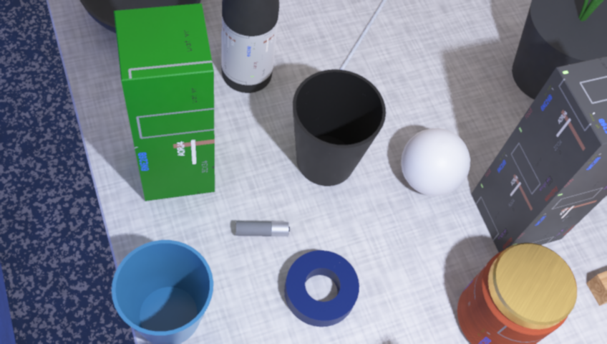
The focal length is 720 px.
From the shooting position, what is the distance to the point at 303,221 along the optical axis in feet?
2.30

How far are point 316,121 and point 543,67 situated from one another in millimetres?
244

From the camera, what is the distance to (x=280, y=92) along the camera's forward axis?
0.77m

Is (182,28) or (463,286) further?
(463,286)

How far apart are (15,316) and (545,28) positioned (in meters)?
1.19

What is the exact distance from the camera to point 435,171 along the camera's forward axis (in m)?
0.68

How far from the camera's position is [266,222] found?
2.240 ft

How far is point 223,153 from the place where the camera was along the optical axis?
72.9 cm

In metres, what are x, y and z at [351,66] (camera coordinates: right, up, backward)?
(0.053, 0.117, -0.799)

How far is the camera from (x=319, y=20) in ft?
2.71

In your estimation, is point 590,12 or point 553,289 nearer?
point 553,289

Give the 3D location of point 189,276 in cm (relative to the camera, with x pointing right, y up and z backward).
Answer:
(-9.9, -9.1, -62.8)

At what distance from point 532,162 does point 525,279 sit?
0.10 m

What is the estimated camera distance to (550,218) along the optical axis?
25.34 inches

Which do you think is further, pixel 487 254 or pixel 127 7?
pixel 127 7

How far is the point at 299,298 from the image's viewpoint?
2.113ft

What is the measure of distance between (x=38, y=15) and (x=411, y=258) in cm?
145.0
